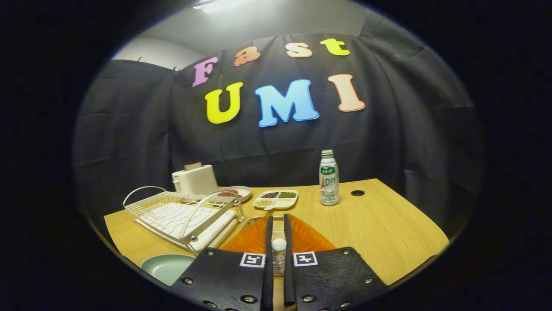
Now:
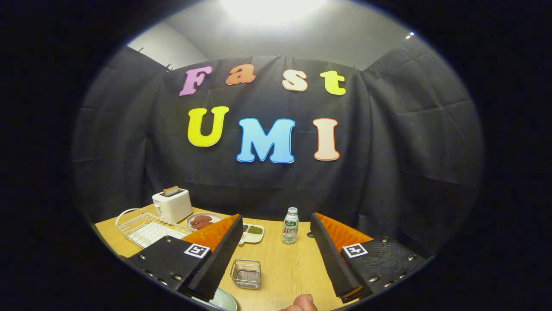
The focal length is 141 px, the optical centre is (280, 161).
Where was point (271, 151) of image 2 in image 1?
[293, 110]
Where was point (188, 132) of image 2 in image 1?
[207, 114]
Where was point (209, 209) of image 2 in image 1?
[237, 185]
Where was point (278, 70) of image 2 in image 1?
[280, 45]
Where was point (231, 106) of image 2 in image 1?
[244, 80]
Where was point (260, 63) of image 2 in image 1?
[261, 44]
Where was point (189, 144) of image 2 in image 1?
[210, 124]
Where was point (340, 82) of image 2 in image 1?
[341, 45]
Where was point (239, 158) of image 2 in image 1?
[261, 124]
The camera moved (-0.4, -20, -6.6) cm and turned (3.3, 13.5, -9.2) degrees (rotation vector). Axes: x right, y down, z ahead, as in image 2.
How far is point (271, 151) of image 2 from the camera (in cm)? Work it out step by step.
Same point in image 1: (293, 110)
Lens distortion: too large to triangulate
Estimated depth ≈ 82.1 cm
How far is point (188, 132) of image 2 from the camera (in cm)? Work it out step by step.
Same point in image 1: (207, 114)
Lens distortion: too large to triangulate
Estimated depth ≈ 78.3 cm
